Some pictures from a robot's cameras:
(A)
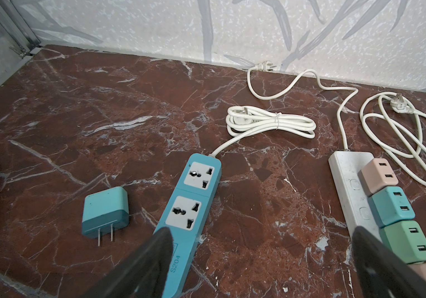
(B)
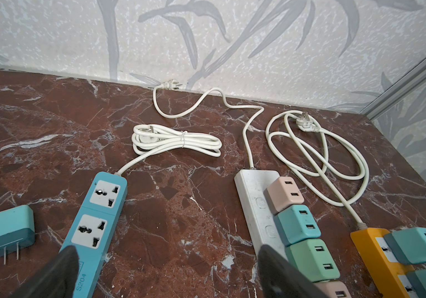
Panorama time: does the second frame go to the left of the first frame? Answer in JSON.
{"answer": "no"}
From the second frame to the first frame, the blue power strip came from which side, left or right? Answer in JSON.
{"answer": "left"}
